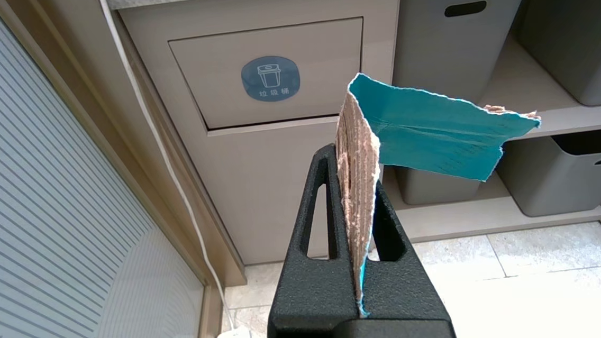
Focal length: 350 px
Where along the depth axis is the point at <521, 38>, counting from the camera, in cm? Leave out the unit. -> 98.8
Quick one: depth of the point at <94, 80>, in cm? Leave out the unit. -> 52.8
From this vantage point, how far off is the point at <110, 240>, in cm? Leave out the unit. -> 57.4
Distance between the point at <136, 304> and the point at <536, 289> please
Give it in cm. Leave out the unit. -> 102.6
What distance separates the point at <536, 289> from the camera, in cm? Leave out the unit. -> 97.3
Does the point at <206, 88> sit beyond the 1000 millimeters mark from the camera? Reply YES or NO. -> NO
